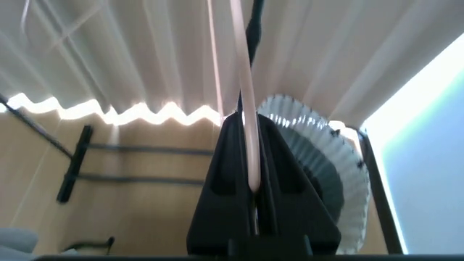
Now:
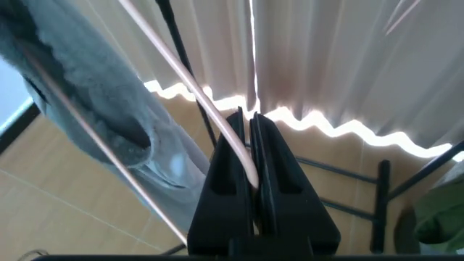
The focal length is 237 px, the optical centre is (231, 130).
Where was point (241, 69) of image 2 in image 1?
[78, 74]
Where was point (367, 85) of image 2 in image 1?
[200, 75]
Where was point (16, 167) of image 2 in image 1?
out of view
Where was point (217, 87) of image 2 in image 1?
[62, 93]
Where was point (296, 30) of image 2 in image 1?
[113, 32]
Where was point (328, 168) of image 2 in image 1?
[186, 153]
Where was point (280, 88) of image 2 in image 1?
[127, 87]
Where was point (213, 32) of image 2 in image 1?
[24, 39]
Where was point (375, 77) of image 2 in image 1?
[203, 68]
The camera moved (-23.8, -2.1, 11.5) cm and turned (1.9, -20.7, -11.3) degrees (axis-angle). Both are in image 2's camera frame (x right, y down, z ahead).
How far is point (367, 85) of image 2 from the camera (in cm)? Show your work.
Match in image 1: (200, 75)
Lens distortion: small
Without the rotation = (200, 75) rotated by (-1.9, 20.7, 11.3) degrees = (297, 85)
Disparity in x = 297 - 367 = -70 px
Pixels from centre = 297 - 231 = 66 px
Depth = (focal length · move right - pixels from centre · move ahead) / disparity = (237 · (-23.8) - 66 · 11.5) / (-70) = (-5640.6 - 759) / (-70) = -6399.6 / (-70) = 91.4 cm
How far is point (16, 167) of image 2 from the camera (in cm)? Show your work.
Match in image 1: out of view, so can't triangulate
Estimated depth ≈ 124.4 cm
